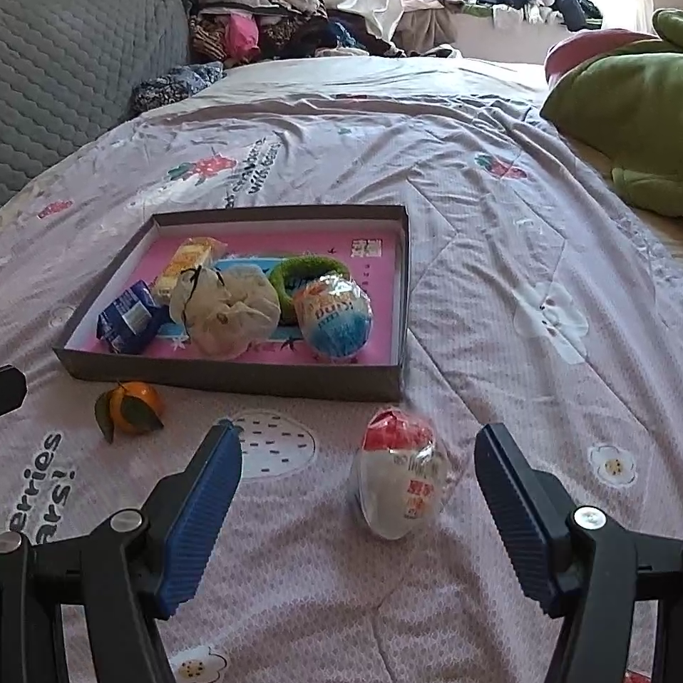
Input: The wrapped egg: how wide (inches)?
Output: About 1.9 in.
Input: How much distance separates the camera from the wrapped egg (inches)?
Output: About 8.1 in.
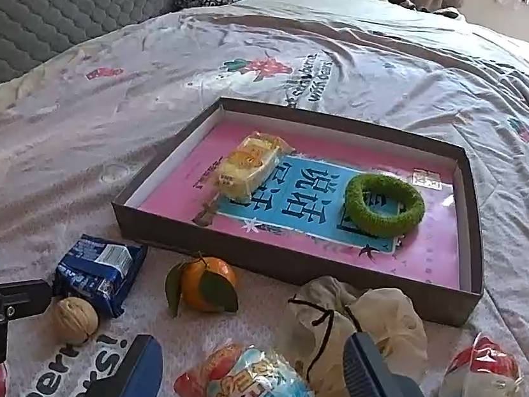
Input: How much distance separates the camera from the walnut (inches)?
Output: About 9.3 in.
